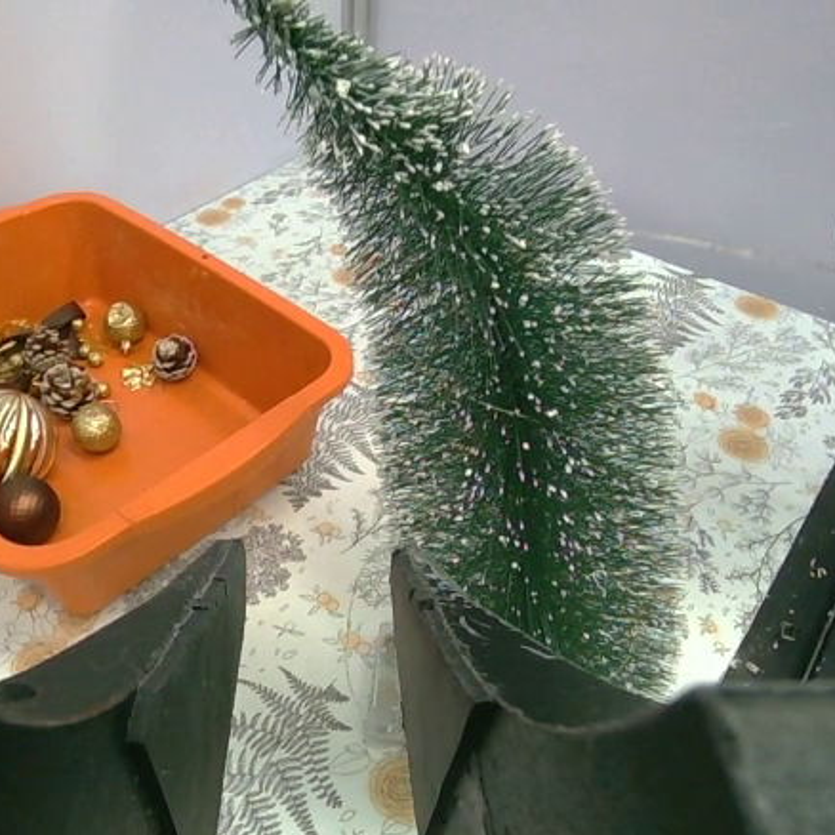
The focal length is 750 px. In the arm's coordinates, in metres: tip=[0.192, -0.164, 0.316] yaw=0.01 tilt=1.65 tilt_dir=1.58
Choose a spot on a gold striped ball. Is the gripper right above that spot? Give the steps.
Gold striped ball: pixel (2, 433)
Going straight down, the gripper lands: below the picture
Offset right in the picture ≈ -0.227 m
Offset up in the picture ≈ 0.291 m
Picture right, in the arm's axes = (cos(yaw), sin(yaw)) = (cos(0.01), sin(0.01)) = (1.000, 0.010)
Picture up, in the arm's axes = (-sin(yaw), cos(yaw)) = (-0.010, 1.000)
Move = offset right · picture right + offset up · picture up = -0.227 · (1.000, 0.010) + 0.291 · (-0.010, 1.000) = (-0.230, 0.289) m
Goal = tip + move = (0.192, -0.164) + (-0.230, 0.289) = (-0.038, 0.125) m
Length of the move = √((-0.230)² + 0.289²) = 0.369 m
Lined up (within 0.02 m)? 0.369 ≥ 0.02, so no
